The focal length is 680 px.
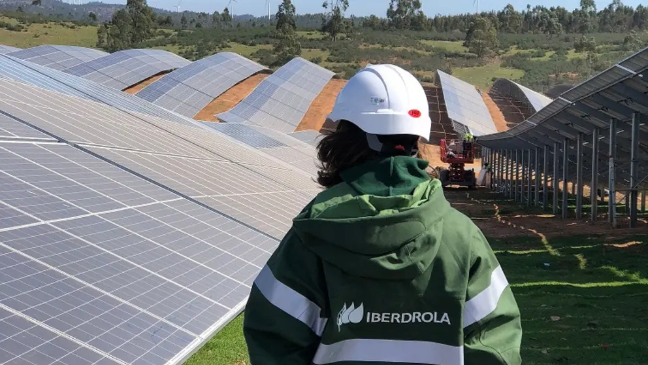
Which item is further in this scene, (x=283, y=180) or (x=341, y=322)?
(x=283, y=180)

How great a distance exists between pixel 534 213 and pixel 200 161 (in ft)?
59.5

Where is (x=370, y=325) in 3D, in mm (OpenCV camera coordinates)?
(170, 527, 2527)

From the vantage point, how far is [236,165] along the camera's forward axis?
1517cm

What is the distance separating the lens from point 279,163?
64.0 feet

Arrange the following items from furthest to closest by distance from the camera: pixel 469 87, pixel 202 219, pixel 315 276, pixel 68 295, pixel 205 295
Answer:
pixel 469 87 > pixel 202 219 > pixel 205 295 > pixel 68 295 > pixel 315 276

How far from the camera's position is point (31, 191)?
7.61 m

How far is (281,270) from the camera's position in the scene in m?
2.50

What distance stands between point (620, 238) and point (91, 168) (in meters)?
14.2

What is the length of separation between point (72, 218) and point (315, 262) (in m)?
5.75

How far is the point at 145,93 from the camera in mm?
33969

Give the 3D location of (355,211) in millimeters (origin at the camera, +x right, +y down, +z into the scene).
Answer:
(113, 104, 2447)

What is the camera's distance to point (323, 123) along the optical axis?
42.5 metres

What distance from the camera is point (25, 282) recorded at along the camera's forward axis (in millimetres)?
5820

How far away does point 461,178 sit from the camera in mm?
36969

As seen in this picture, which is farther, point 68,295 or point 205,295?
point 205,295

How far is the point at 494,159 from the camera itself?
139 feet

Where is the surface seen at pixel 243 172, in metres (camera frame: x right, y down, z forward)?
(-1.72, -0.22, 14.63)

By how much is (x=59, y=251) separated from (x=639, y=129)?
800 inches

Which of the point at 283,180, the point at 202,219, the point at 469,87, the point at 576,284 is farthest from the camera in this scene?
the point at 469,87

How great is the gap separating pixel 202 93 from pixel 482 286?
115ft

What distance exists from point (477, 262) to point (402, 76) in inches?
33.6

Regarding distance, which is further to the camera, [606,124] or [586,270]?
[606,124]
